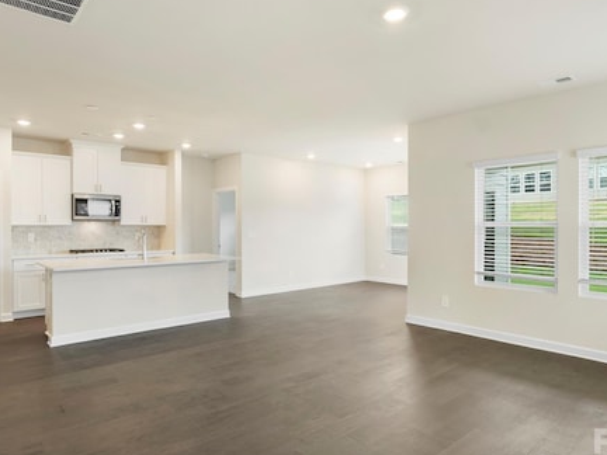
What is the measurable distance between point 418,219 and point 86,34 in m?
4.36

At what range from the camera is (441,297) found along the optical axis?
5.45m

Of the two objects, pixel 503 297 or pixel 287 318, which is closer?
pixel 503 297

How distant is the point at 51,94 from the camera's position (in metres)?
4.26

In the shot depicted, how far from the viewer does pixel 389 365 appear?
13.3ft

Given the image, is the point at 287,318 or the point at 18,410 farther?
the point at 287,318

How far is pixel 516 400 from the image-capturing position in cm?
329

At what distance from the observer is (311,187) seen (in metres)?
8.85

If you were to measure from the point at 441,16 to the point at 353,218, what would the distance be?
23.3 feet

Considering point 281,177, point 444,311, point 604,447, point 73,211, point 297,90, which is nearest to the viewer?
point 604,447

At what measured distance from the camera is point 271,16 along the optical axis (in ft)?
8.82

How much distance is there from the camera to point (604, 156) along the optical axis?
4.15m

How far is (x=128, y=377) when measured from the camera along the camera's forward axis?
12.1ft

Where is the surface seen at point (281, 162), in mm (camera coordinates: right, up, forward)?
(-452, 1337, 8341)

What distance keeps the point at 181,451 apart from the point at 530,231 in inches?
163

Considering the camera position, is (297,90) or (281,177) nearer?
(297,90)

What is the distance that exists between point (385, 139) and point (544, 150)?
2593 mm

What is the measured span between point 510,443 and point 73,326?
175 inches

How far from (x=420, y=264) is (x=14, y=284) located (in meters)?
5.72

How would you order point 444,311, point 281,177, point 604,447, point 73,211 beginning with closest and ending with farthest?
point 604,447 → point 444,311 → point 73,211 → point 281,177

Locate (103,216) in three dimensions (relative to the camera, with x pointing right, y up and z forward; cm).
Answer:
(-335, 18, 680)

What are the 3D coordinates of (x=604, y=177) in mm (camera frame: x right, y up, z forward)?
(2976, 501, 4185)

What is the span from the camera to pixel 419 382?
3.63 m
